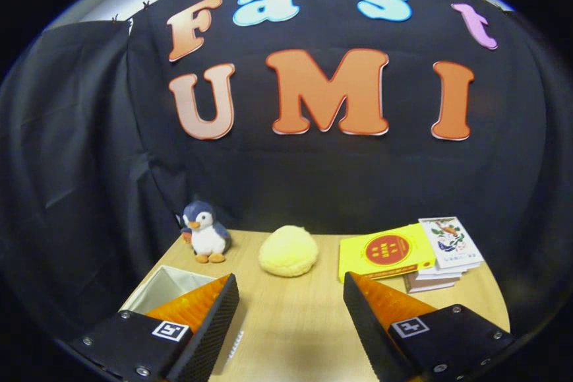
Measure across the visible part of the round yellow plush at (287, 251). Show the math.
Actual size: about 16.0 cm
Endpoints: (260, 251), (318, 251)
Apparent size = 318 - 260 = 58 px
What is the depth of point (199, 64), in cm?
64.3
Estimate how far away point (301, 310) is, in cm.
47.1
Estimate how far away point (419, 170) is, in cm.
64.4
